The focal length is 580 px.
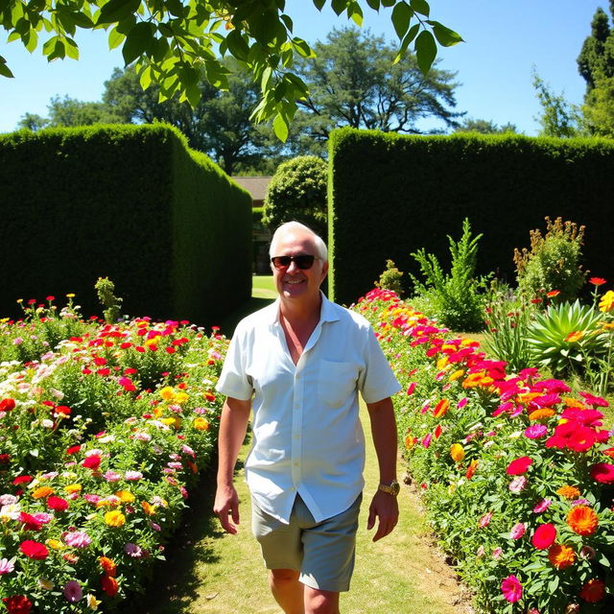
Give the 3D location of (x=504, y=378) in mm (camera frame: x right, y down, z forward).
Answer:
(1152, 418, 3377)

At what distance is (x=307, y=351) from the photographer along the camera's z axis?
2166 mm

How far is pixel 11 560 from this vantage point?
7.06 feet

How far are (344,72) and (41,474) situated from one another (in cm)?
4244

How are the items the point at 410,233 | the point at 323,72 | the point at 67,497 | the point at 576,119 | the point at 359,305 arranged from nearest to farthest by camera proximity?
the point at 67,497 < the point at 359,305 < the point at 410,233 < the point at 576,119 < the point at 323,72

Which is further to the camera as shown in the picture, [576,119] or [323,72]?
[323,72]

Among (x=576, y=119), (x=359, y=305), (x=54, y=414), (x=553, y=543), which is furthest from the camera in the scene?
(x=576, y=119)

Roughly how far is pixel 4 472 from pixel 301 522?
1996mm

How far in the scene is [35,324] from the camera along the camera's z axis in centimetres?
763

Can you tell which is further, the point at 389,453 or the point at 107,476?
the point at 107,476

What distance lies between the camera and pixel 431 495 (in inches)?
142

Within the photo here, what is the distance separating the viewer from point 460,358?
3.79 meters

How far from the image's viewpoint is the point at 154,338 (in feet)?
18.8

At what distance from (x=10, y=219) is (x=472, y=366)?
996 centimetres

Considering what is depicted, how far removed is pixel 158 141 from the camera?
33.9ft

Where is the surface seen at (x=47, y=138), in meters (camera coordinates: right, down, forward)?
(-4.82, -3.13, 10.74)

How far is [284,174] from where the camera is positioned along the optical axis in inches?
982

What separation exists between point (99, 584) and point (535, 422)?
212 centimetres

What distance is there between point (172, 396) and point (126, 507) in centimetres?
157

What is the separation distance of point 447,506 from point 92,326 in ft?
20.0

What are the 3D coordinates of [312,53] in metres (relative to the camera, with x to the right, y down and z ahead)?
(0.03, -1.47, 3.35)

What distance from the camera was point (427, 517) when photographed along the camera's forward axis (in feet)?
11.8
